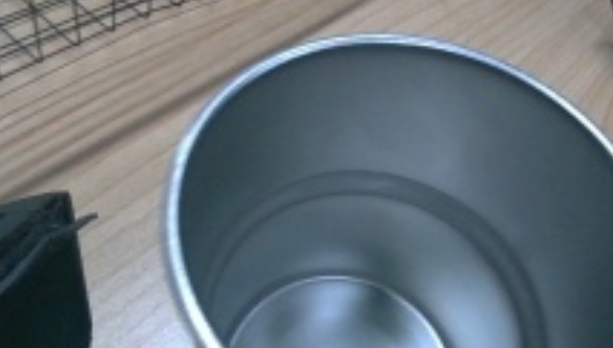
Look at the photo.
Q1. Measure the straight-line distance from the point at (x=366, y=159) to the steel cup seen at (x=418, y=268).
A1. The distance is about 3.7cm.

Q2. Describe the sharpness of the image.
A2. Slightly blurry and low resolution

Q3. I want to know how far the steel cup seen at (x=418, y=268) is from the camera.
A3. 16.0cm, roughly.

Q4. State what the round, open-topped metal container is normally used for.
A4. A container like this is normally used for holding things, such as a drink.

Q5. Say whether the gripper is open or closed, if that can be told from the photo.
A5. It can't be told for sure, because only a dark part at the left edge might belong to the gripper.

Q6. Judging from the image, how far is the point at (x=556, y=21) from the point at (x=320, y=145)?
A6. Approximately 17.8cm.

